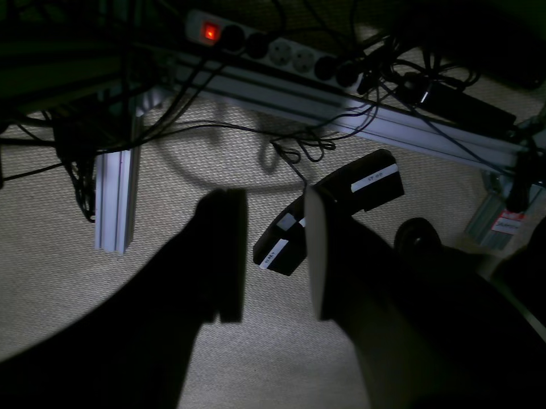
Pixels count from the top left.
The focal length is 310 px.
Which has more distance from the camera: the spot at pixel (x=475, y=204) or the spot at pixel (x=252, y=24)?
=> spot at pixel (x=475, y=204)
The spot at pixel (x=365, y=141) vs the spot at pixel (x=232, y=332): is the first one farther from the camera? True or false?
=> false
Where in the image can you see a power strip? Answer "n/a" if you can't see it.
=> (x=272, y=48)
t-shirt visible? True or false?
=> false
